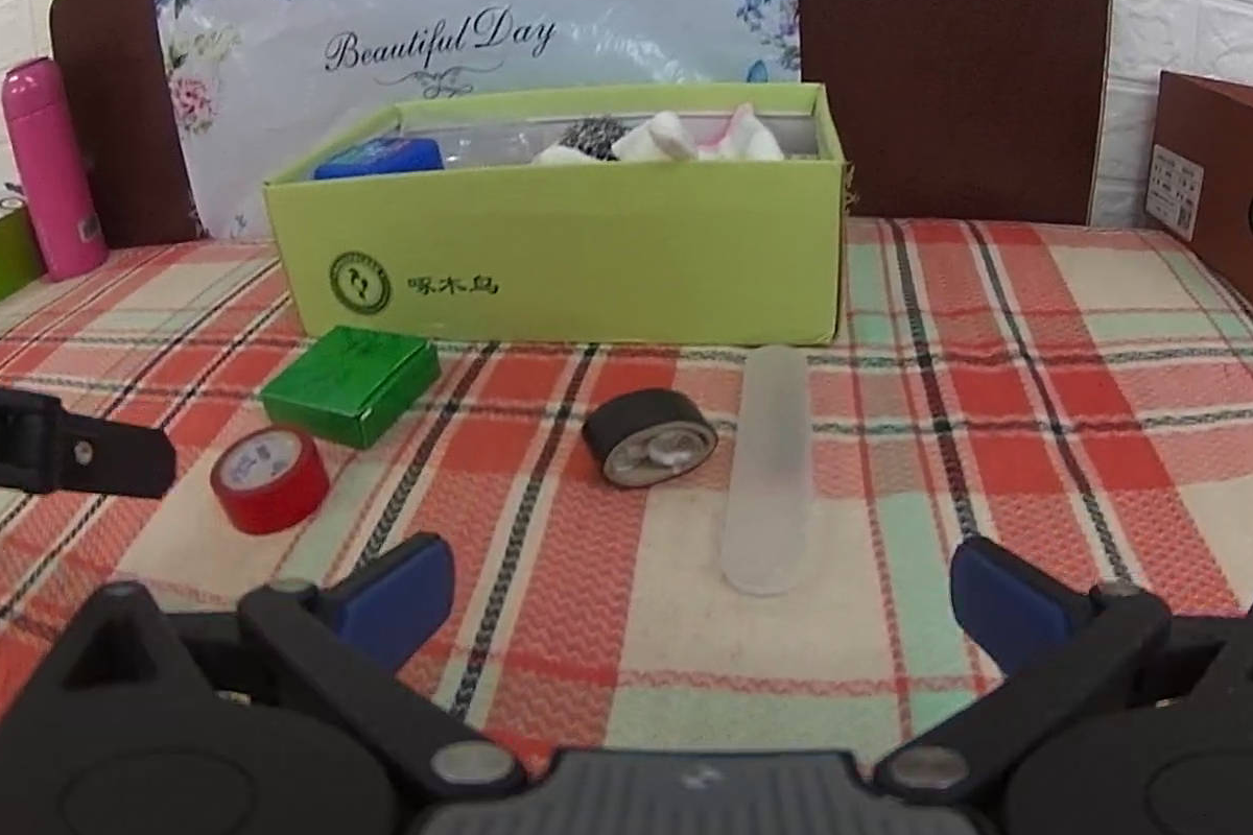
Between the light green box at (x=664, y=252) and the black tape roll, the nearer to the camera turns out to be the black tape roll.
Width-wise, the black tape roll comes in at 0.04 m.
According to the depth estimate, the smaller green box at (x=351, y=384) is 0.30 m from the camera.
